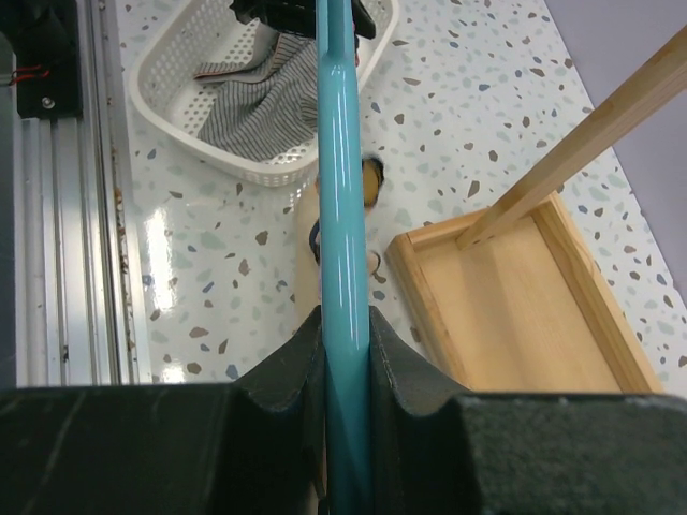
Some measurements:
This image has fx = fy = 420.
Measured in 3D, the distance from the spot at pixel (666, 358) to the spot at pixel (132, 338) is 67.4 cm.
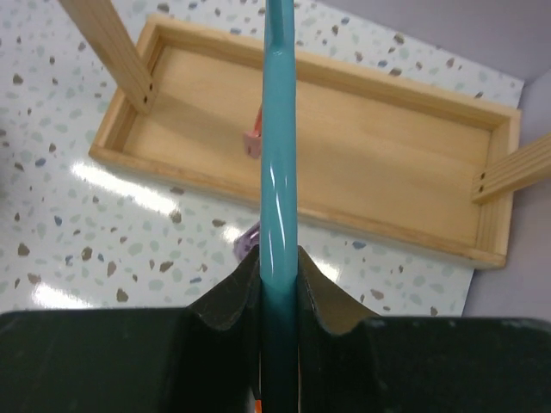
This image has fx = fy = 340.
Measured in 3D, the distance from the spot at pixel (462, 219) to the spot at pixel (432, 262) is 8.0 cm.
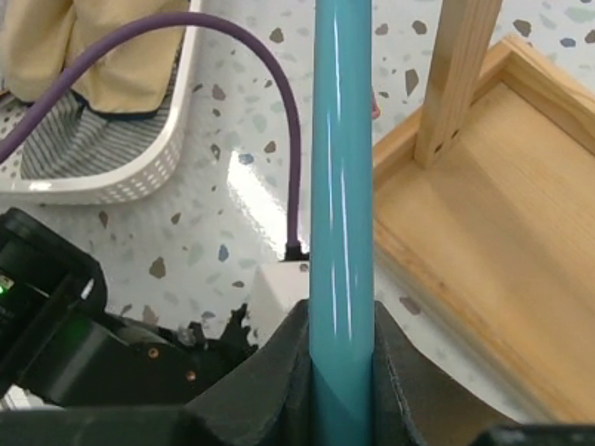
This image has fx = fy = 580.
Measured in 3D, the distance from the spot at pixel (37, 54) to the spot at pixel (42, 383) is 34.7 cm.
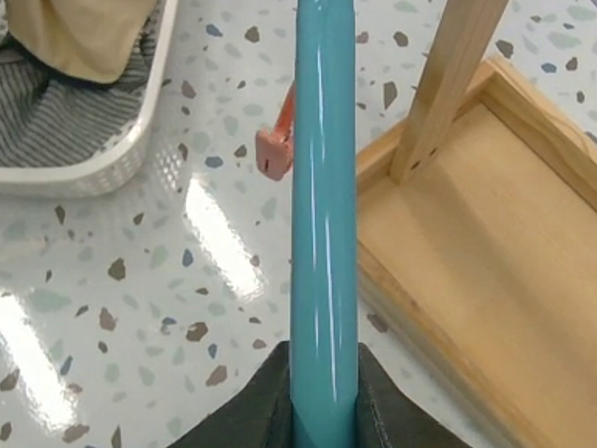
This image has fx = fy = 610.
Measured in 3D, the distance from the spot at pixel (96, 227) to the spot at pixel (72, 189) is 4.9 cm.
